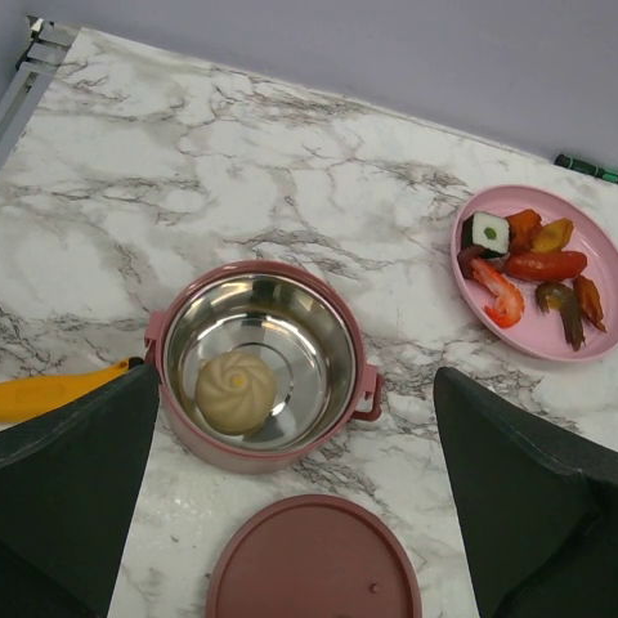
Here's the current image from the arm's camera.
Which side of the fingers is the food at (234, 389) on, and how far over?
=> left: 5.2cm
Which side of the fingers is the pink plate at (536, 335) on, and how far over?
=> right: 21.6cm
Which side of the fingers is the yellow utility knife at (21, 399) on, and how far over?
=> left: 19.7cm
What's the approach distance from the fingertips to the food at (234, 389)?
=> 10.6cm
